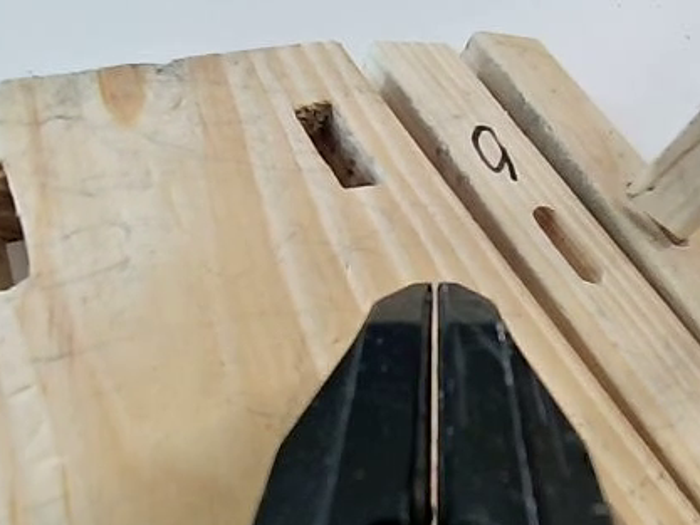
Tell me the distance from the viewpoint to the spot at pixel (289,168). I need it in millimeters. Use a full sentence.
The spot at pixel (289,168) has a depth from the camera of 152 millimeters.
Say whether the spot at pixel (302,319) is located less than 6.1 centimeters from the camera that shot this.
no
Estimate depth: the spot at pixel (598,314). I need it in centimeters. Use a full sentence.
The camera is separated from the spot at pixel (598,314) by 12.3 centimeters.
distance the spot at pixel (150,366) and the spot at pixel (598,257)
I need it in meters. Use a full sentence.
Measured in 3D, the distance from the spot at pixel (150,366) to the spot at pixel (598,257) is 0.117 meters.
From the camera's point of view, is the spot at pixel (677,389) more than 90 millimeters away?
yes
